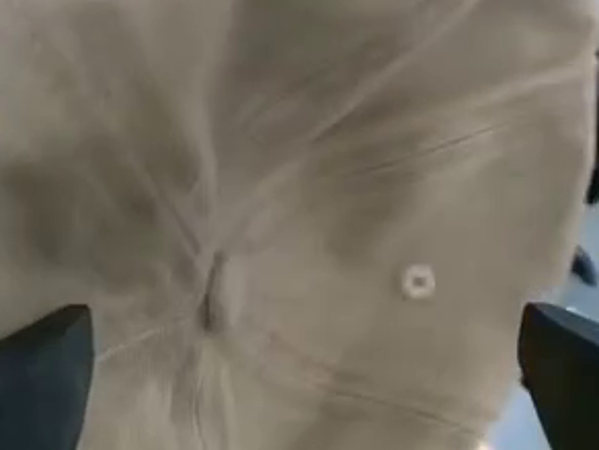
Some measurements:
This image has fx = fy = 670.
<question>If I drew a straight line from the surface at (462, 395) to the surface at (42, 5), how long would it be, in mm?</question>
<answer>111 mm</answer>
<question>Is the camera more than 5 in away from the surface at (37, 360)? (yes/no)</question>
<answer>No</answer>
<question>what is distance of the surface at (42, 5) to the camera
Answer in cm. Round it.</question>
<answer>9 cm</answer>
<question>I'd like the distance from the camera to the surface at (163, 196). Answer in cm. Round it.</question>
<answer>11 cm</answer>
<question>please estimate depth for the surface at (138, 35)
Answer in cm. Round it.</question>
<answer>10 cm</answer>
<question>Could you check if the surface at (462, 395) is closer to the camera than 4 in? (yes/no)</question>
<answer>No</answer>
